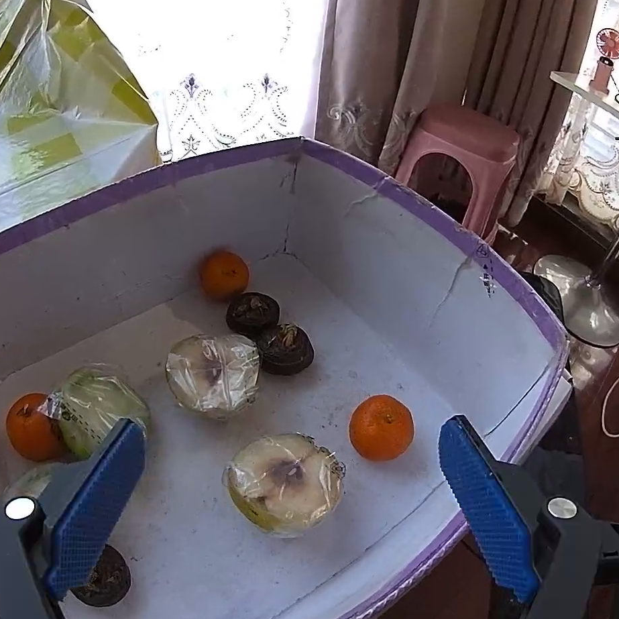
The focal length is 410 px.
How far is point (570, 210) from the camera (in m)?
1.371
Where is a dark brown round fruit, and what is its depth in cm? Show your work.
Position in the image: (285, 345)
Edge pixels: (280, 324), (290, 374)
Size in the image = √((290 - 280)² + (374 - 324)²) = 51 px
Actual size ≈ 3.5 cm
Distance = focal length × actual size / size in the image = 410 × 3.5 / 51 = 28.1 cm
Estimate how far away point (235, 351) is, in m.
0.261
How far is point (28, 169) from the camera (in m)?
0.255
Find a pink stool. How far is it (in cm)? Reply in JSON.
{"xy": [479, 143], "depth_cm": 92.3}
